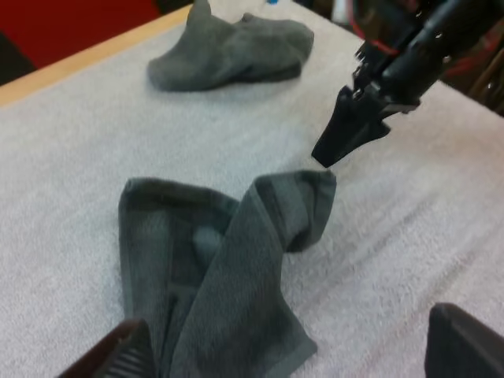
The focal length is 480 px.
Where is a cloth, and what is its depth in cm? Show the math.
Position in the image: (217, 53)
Edges: (175, 45), (311, 45)
Size in pixels = 311 - 175 = 136 px
Actual size ~ 18.8 cm
Depth = focal length * actual size / size in pixels = 480 * 18.8 / 136 = 66.4 cm
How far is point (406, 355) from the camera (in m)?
0.461
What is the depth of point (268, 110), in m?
0.626
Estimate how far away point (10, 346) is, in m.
0.435
